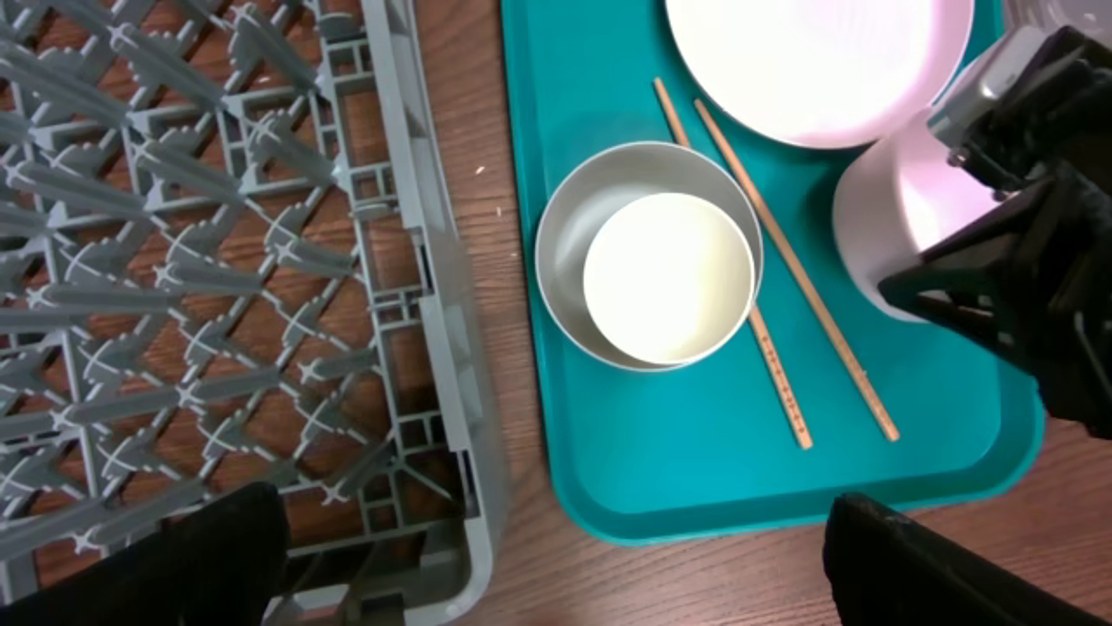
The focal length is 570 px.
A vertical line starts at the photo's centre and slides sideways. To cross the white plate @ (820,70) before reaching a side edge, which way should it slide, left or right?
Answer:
right
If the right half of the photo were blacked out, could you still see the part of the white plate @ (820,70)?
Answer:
no
